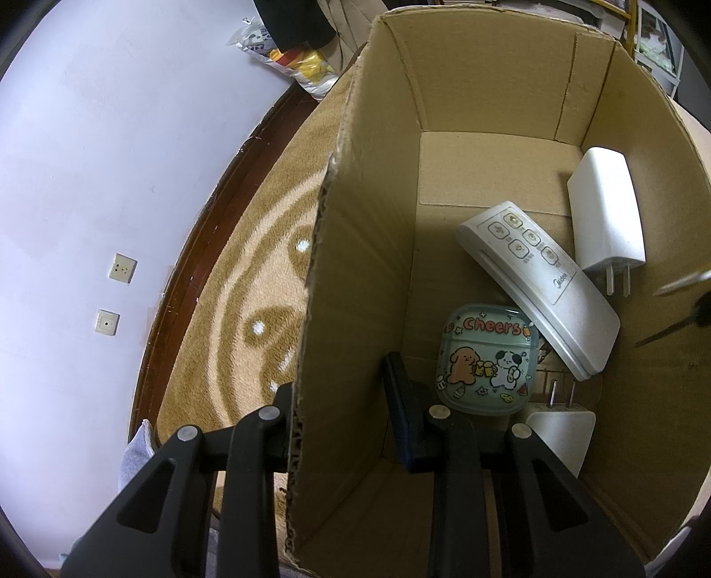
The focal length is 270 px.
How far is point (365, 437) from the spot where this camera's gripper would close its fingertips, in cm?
3.8

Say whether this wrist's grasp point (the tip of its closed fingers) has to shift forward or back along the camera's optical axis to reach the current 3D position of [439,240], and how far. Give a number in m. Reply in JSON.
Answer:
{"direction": "forward", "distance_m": 0.034}

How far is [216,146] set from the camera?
802 mm

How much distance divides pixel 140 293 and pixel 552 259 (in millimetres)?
1077

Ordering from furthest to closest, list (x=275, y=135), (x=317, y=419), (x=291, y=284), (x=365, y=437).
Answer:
(x=275, y=135) → (x=291, y=284) → (x=365, y=437) → (x=317, y=419)

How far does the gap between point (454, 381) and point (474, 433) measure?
2.07 inches

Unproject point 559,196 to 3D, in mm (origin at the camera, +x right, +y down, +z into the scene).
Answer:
(139, -62, 137)

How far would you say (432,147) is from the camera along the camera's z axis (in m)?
0.179

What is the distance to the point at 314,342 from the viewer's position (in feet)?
0.226

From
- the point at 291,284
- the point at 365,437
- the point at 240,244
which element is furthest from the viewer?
the point at 240,244

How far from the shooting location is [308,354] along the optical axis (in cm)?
6.6

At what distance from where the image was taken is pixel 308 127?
27.6 cm

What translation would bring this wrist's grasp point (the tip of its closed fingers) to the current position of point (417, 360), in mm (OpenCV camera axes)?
(38, 6, 22)

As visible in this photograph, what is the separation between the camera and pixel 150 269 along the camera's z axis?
777 mm

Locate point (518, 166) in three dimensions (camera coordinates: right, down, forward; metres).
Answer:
(0.116, -0.087, 0.152)

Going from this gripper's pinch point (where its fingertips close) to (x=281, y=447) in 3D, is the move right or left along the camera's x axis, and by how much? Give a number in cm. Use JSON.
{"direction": "left", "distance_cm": 2.0}

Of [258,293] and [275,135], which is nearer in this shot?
[258,293]

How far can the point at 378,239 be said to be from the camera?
0.106m

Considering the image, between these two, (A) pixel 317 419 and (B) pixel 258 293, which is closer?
(A) pixel 317 419

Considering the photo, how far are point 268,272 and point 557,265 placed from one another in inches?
8.38

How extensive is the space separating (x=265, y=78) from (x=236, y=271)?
99.4 cm

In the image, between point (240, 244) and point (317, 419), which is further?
point (240, 244)

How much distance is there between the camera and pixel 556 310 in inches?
3.97

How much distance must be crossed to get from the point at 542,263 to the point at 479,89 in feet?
0.389

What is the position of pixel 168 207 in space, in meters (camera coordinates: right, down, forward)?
(-0.626, -0.280, 0.754)

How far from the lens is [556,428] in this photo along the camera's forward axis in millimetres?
96

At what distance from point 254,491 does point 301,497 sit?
0.023 m
